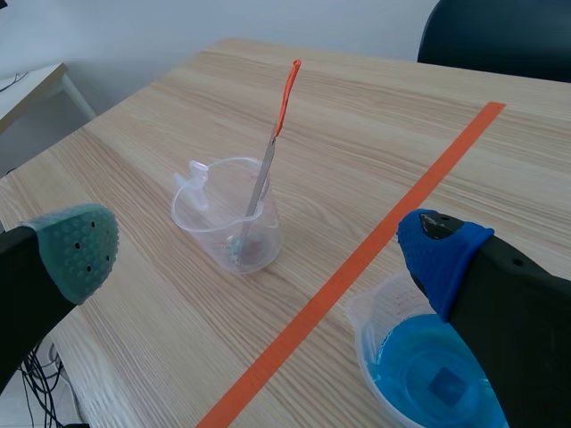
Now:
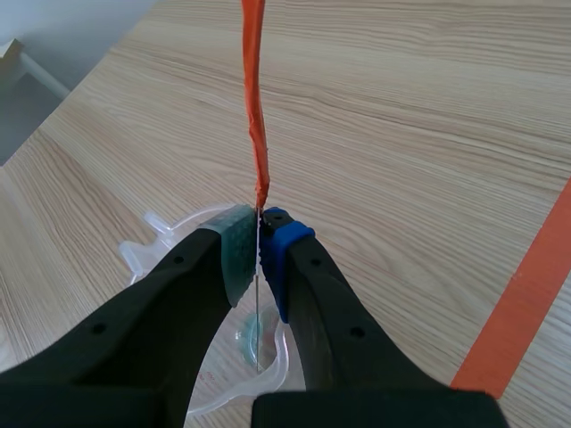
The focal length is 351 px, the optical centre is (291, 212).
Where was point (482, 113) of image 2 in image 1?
[385, 148]
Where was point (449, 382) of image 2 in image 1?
[339, 266]
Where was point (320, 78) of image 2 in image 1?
[300, 120]
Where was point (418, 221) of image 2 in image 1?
[340, 196]
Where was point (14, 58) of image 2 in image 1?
[58, 77]
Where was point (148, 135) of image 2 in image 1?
[176, 140]
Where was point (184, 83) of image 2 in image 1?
[207, 112]
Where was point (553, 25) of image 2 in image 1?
[429, 111]
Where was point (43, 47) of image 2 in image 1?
[83, 74]
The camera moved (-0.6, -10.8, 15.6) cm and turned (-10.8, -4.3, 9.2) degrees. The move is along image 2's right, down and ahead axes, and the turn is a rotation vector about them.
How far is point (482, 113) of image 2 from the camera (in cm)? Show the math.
In image 1: (385, 148)
Lens distortion: small
Without the rotation = (385, 148) rotated by (10.8, 4.3, -9.2) degrees = (402, 56)
Shift in x = 402 - 482 = -80 px
Pixels from centre = 402 - 291 = 111 px
Depth = (focal length * move right - pixels from centre * move ahead) / shift = (351 * (-0.6) - 111 * 15.6) / (-80) = (-210.6 - 1731.6) / (-80) = -1942.2 / (-80) = 24.3 cm
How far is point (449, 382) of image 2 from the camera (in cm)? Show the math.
In image 1: (339, 266)
Lens distortion: small
Without the rotation = (339, 266) rotated by (10.8, 4.3, -9.2) degrees = (368, 189)
Shift in y = 189 - 382 = -193 px
Pixels from centre = 189 - 212 = -23 px
Depth = (focal length * move down - pixels from centre * move ahead) / shift = (351 * (-10.8) - (-23) * 15.6) / (-193) = (-3790.8 - (-358.8)) / (-193) = -3432 / (-193) = 17.8 cm
